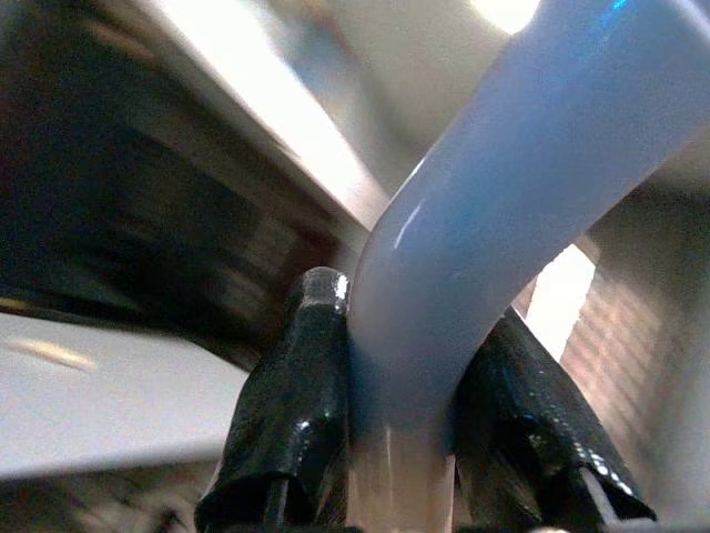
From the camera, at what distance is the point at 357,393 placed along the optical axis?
0.071 m

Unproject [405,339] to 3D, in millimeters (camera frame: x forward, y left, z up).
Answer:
(64, -7, -11)

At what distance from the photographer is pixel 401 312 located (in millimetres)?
63

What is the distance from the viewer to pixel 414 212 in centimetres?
6.2

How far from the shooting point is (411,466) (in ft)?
0.250

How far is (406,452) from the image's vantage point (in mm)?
75

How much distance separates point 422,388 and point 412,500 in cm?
2.7

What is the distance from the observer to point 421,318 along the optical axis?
62 mm

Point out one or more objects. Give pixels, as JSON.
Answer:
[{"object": "light blue dustpan handle", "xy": [488, 167]}]

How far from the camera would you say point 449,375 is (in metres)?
0.067

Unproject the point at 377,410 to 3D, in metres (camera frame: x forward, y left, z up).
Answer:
(0.071, -0.004, -0.023)

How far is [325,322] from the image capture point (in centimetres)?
7.3
